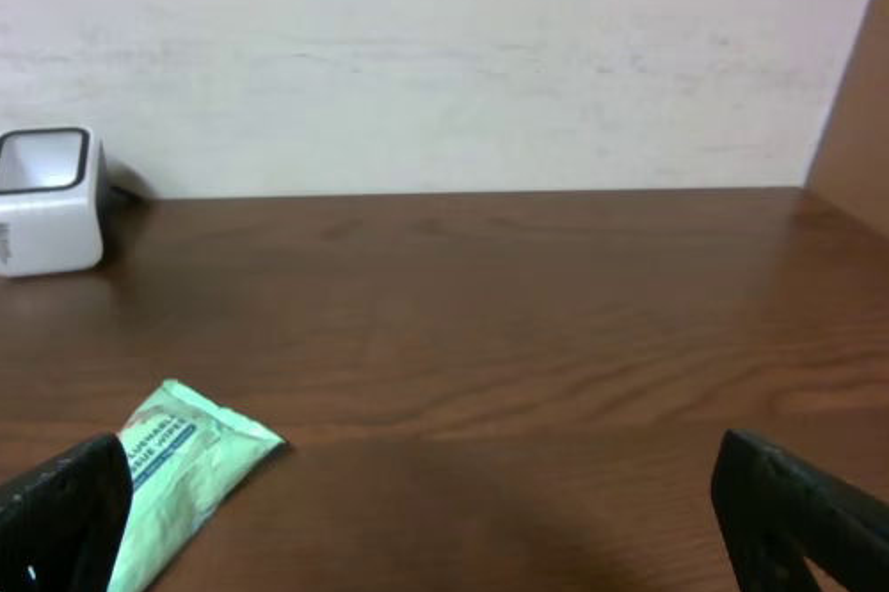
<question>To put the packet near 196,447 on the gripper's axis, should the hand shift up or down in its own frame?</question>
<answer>down</answer>
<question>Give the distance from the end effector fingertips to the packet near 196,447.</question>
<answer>21.4 centimetres</answer>
